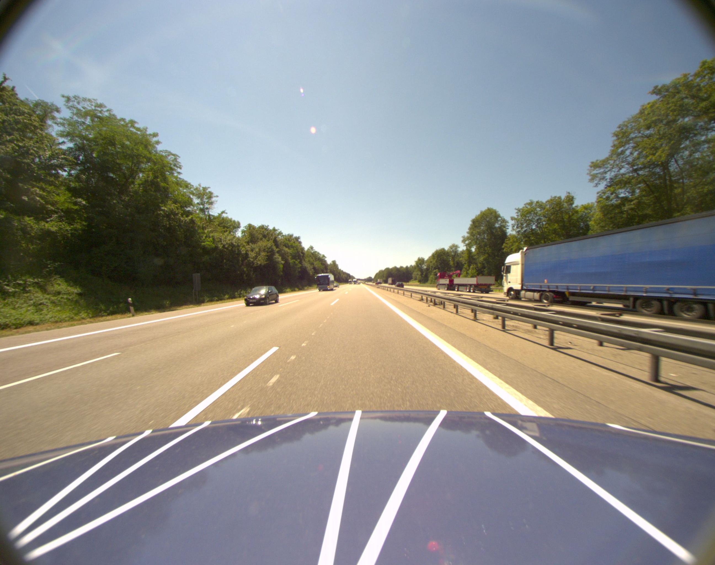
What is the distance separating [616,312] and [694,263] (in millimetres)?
4794

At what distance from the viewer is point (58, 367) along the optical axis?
5.57 m

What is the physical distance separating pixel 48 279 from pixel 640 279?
104 feet

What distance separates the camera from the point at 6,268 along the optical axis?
529 inches

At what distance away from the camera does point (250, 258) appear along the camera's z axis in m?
40.5

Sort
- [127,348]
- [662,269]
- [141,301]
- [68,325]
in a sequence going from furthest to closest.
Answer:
[141,301]
[68,325]
[662,269]
[127,348]

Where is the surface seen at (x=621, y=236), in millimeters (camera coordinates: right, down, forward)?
(12329, -2293, 11810)

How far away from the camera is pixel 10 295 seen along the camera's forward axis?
12.7 meters

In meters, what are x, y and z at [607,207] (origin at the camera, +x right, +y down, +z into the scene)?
(40.26, -12.56, 40.70)

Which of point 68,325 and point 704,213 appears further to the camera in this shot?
point 704,213

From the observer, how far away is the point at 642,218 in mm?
35693

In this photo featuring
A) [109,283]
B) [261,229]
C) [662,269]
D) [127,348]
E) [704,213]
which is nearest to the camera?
[127,348]

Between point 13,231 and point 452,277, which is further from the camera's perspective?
point 452,277

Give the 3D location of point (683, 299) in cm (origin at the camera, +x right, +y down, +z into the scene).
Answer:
(1228, 53, 949)

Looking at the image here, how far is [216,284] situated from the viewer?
3088cm

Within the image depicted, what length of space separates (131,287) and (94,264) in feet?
8.54

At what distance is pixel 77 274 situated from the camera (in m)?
17.1

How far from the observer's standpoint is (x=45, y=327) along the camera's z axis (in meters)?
11.8

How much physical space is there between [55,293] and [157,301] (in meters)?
5.36

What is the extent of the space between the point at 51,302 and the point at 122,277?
649cm

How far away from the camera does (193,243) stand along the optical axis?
87.8ft

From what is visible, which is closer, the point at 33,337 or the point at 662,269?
the point at 33,337

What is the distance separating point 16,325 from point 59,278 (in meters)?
6.24
